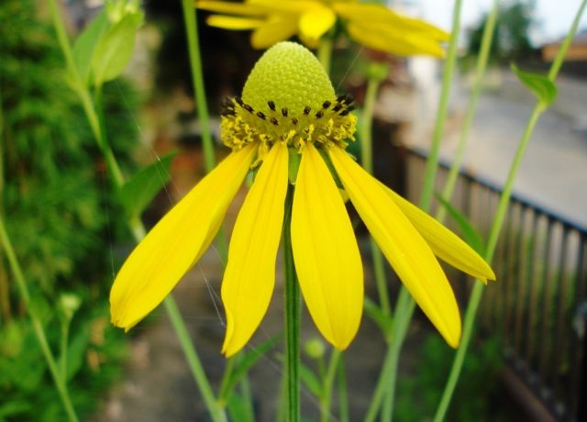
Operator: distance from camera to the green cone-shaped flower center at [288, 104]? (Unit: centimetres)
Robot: 15.6 cm
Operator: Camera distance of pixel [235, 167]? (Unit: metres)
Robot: 0.151 m
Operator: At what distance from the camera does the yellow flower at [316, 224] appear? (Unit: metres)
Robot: 0.136 m
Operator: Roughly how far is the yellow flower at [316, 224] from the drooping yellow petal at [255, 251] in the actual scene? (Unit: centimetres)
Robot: 1.0 cm
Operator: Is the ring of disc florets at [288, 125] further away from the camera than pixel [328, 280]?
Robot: Yes
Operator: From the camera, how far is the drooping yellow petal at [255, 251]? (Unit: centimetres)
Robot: 13.6 cm
